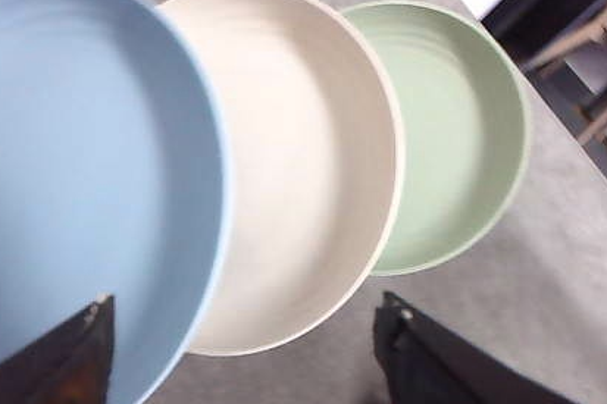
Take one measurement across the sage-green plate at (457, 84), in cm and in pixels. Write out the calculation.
True span ≈ 18.0 cm
Edges: (430, 5), (457, 253)
Span in the image = sqrt((457 - 430)^2 + (253 - 5)^2) = 249 px
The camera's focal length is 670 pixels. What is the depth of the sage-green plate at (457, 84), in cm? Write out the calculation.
Depth = focal length * true span / span in the image = 670 * 18.0 / 249 = 48.4 cm
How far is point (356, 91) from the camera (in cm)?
34.9
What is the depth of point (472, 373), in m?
0.097
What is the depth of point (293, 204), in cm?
36.3
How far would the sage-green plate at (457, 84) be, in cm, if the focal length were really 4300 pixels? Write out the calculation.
Depth = focal length * true span / span in the image = 4300 * 18.0 / 249 = 310.8 cm
